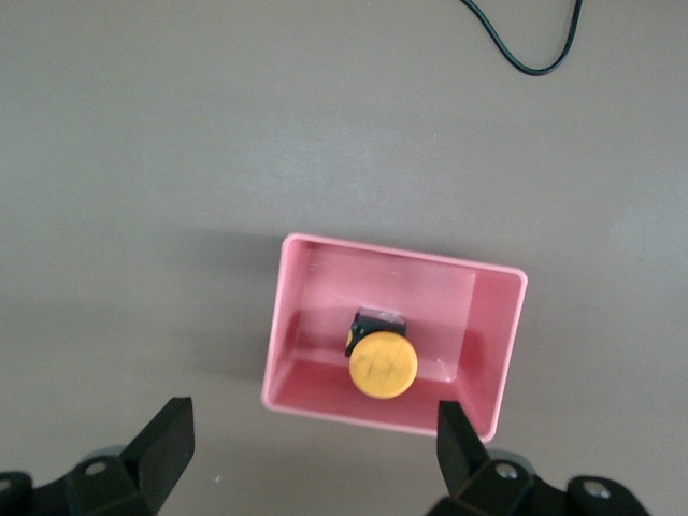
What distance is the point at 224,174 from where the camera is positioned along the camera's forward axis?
1.000 feet

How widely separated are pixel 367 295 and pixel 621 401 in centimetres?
21.7

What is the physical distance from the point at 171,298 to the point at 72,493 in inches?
9.06

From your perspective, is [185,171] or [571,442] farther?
[571,442]

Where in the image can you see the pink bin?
[285, 321]

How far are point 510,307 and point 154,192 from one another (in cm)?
26.0

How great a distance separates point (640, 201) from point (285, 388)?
0.948ft

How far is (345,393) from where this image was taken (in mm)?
283

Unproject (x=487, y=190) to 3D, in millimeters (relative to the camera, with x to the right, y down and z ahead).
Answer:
(103, -51, 304)

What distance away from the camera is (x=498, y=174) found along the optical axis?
30.3 centimetres

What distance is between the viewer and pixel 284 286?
24.7 centimetres

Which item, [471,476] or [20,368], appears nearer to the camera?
[471,476]

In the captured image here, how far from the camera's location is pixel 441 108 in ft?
0.979

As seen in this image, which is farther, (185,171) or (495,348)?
(185,171)

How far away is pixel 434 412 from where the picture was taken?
0.916 feet

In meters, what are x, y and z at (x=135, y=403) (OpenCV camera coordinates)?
(-0.166, 0.113, 0.325)

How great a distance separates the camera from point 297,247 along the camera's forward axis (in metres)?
0.258

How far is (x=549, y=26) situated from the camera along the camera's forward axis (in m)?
0.291
